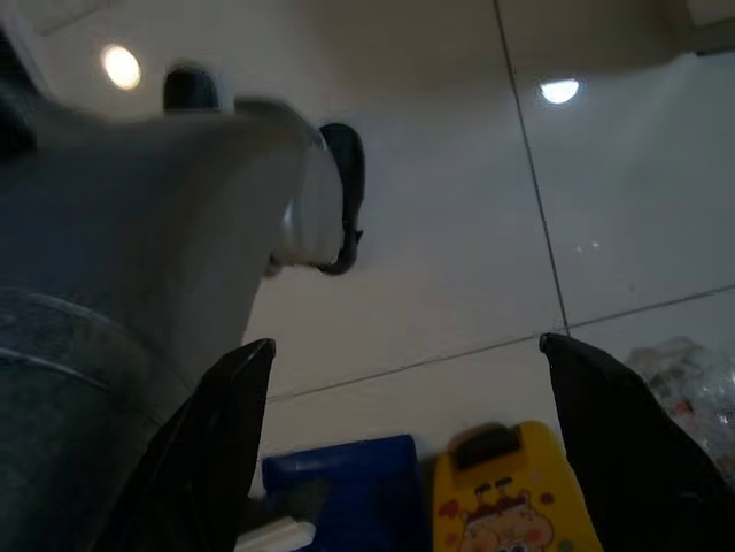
The spot at (688, 489) lies at roughly 7 cm from the camera.
The spot at (699, 373) is at a depth of 55 cm.
In this image, the depth of the spot at (391, 315) is roughly 60 cm.
The distance from the camera to the spot at (448, 250) comes out to 56 cm.
The distance from the spot at (688, 489) to the spot at (699, 373) is 61 cm.
Of the spot at (519, 439) and the spot at (35, 355), the camera is farther from the spot at (519, 439).
The distance from the camera to the spot at (108, 309) comes out to 10 cm.
